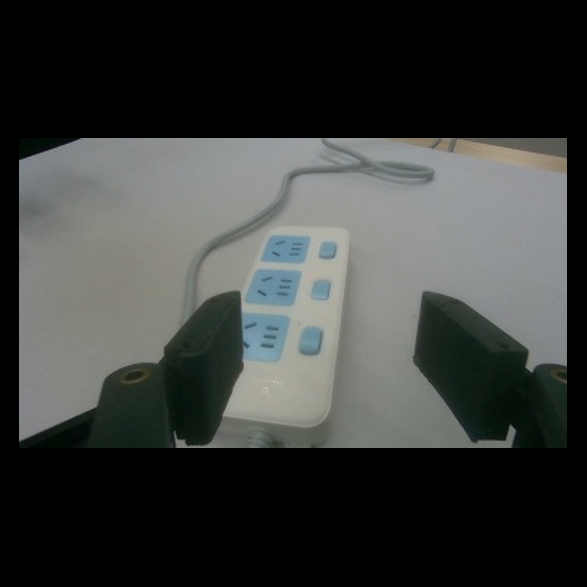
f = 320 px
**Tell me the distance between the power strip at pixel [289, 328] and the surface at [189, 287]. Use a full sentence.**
A straight line from the power strip at pixel [289, 328] to the surface at [189, 287] would be 11.4 cm long.

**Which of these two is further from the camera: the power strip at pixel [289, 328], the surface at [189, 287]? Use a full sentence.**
For the power strip at pixel [289, 328] versus the surface at [189, 287], the deeper object is the surface at [189, 287].

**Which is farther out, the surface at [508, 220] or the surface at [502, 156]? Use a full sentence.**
When the surface at [508, 220] and the surface at [502, 156] are compared by camera distance, the farther is the surface at [502, 156].

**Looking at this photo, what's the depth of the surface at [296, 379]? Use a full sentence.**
The z-distance from the camera to the surface at [296, 379] is 17.0 cm.

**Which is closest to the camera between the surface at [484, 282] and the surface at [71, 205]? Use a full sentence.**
Of the surface at [484, 282] and the surface at [71, 205], nearest the camera position is the surface at [484, 282].

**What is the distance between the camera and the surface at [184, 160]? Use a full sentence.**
The surface at [184, 160] lies at roughly 44.9 cm from the camera.

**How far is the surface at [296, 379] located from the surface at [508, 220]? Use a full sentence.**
Taking depth into account, the surface at [296, 379] and the surface at [508, 220] are 26.1 cm apart.

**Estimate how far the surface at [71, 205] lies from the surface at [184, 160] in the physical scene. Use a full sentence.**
The surface at [184, 160] and the surface at [71, 205] are 15.4 cm apart.

